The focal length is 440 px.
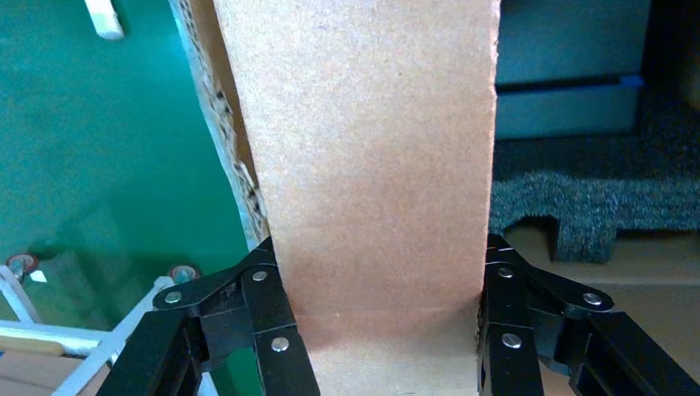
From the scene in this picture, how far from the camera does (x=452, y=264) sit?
11.4 centimetres

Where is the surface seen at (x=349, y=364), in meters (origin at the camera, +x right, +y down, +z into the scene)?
(0.000, 0.050, 0.131)

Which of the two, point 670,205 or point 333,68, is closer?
point 333,68

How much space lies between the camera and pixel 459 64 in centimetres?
9.2

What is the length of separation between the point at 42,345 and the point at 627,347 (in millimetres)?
1323

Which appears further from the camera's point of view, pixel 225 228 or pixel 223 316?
pixel 225 228

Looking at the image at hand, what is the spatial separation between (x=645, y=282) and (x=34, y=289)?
1908 millimetres

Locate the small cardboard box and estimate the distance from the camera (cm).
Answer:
[370,142], 10.1 cm

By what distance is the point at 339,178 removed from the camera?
10.5 centimetres

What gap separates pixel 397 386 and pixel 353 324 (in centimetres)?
2.8

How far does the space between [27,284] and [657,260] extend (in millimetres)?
1903

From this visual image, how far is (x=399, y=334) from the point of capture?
4.93 inches

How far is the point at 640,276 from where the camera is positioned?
328mm

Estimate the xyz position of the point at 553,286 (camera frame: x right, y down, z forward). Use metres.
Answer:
(0.056, 0.024, 0.119)

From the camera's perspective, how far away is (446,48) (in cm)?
9.1

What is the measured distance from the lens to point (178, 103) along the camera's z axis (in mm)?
1057

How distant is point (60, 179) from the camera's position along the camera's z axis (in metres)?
1.312

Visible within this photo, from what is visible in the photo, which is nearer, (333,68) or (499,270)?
(333,68)
